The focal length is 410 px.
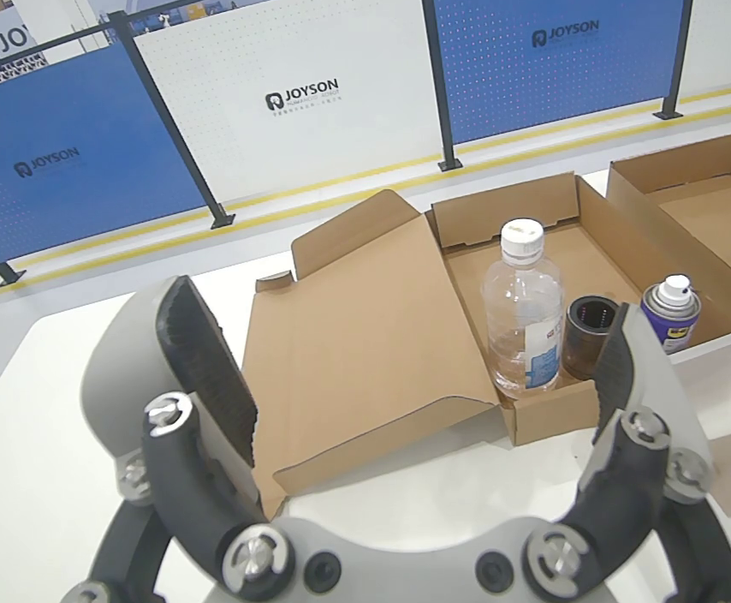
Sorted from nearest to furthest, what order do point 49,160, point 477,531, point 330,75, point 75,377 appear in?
1. point 477,531
2. point 75,377
3. point 330,75
4. point 49,160

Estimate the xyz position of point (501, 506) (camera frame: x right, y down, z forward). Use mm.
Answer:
(110, 167, 327)

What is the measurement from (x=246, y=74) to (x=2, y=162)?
1.461 meters

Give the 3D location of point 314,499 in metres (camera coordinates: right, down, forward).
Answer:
(-0.045, 0.175, 0.373)

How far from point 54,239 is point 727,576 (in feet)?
10.886

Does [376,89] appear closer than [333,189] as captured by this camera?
Yes

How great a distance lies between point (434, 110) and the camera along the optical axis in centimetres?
229.6

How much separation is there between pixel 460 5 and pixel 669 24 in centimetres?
123.2

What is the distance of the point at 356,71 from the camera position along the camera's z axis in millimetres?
2144

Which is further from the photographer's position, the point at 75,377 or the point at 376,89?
the point at 376,89

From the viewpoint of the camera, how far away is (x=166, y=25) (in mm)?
2006

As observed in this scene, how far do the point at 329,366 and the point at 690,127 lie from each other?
276.2 centimetres

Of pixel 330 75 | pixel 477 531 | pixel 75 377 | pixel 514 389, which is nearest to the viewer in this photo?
pixel 477 531

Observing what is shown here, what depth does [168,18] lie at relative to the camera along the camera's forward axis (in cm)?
200.2

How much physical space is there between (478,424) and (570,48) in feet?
8.284

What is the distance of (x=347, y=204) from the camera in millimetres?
2351

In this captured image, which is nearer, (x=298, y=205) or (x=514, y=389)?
(x=514, y=389)

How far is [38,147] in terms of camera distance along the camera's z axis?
7.499 ft

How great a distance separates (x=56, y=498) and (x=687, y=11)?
317.9 cm

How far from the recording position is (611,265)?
47.4 centimetres

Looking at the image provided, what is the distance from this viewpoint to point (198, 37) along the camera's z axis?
6.606 ft

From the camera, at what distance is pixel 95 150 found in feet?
7.611

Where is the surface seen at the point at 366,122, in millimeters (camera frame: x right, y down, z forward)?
(5, -1035, 2325)
